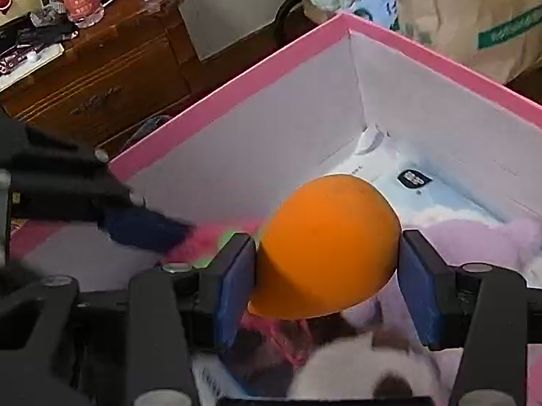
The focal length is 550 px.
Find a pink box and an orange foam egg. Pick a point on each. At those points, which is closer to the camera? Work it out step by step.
Pink box: pixel (290, 119), depth ≈ 32.3 cm
Orange foam egg: pixel (327, 255), depth ≈ 14.0 cm
Compare the depths: 14.0 < 32.3
Answer: orange foam egg
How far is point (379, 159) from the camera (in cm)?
36.1
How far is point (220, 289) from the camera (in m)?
0.108
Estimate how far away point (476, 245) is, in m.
0.245
